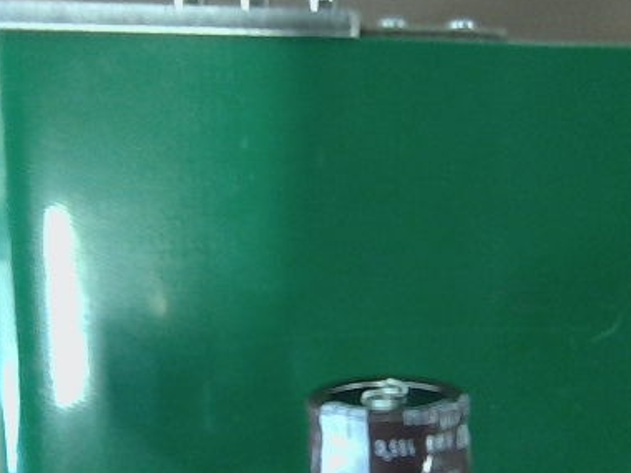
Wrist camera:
How far is point (391,151) away from point (447,277)?
(A) 1.2 in (B) 0.6 in
-> (A)
How far is point (283,377) away from point (567,327)?
(A) 2.6 in (B) 21.2 in (C) 10.6 in (D) 5.3 in
-> (A)
How far is point (341,405) away from point (613,437)?
(A) 1.6 in (B) 3.4 in (C) 0.8 in (D) 6.9 in
-> (B)
Estimate the distance between the camera and point (600,465).
(A) 2.3 in (B) 7.2 in (C) 1.3 in (D) 4.1 in
-> (B)
Which is at less depth: point (341,405) or point (283,377)?
(A) point (341,405) (B) point (283,377)
-> (A)
For this image, determine the depth of point (567,327).
(A) 7.0 in (B) 11.5 in
-> (A)
